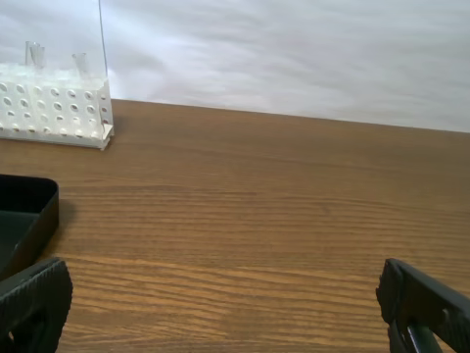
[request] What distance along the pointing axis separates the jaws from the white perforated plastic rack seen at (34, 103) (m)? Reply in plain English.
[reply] Roughly 0.342 m ahead of the tips.
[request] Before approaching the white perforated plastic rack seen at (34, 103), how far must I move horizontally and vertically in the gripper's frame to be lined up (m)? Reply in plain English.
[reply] Move the gripper 0.257 m left and 0.038 m down.
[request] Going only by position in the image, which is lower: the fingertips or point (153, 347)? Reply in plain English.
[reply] Point (153, 347) is lower in the image.
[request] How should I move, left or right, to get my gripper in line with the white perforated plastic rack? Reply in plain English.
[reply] It's left for the white perforated plastic rack.
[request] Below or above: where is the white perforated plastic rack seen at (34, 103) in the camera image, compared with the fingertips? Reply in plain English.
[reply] The white perforated plastic rack seen at (34, 103) appears above the fingertips in the camera image.
